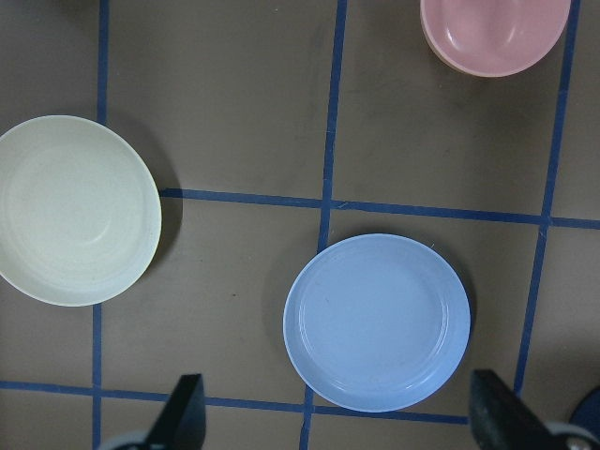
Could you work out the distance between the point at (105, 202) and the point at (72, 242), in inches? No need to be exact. roughly 2 inches
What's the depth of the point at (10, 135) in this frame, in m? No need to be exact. 0.44 meters or so.
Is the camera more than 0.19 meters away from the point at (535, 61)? Yes
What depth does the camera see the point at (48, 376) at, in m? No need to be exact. Somewhere near 0.50 meters.
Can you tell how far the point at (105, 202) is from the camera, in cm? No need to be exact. Estimated at 47 centimeters.
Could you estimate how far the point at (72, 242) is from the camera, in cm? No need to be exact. Its depth is about 47 centimeters.
